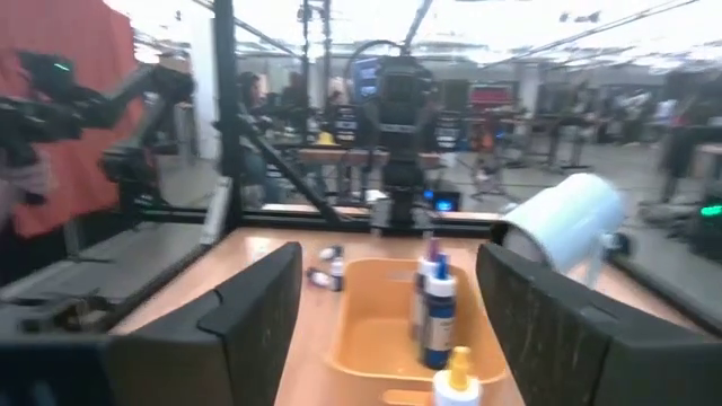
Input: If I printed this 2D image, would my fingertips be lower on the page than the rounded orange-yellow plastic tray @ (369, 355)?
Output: No.
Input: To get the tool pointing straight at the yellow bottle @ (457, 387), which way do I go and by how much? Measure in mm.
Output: Needs 48 mm right and 127 mm down to point at the yellow bottle @ (457, 387).
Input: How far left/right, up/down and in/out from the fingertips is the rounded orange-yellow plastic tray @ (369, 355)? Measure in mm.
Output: Approximately 2 mm left, 238 mm down and 213 mm forward.
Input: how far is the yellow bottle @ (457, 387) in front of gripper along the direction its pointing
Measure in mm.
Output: 70 mm.
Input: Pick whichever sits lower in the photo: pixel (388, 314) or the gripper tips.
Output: Pixel (388, 314) is lower in the photo.
